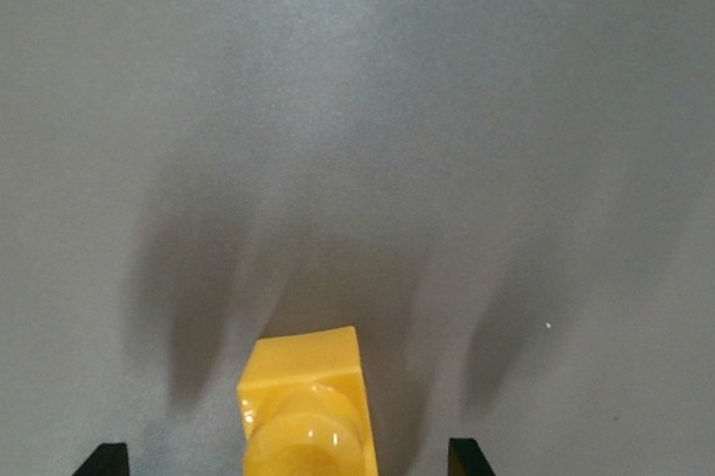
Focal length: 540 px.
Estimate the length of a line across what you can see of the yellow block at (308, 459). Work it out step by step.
Physical size ~ 3.1 cm
Edge pixels: (244, 469), (373, 450)
Size in pixels = sqrt((373 - 244)**2 + (469 - 450)**2) = 130 px
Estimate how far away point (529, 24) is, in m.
0.154
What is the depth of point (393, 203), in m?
0.160
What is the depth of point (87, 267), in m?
0.163
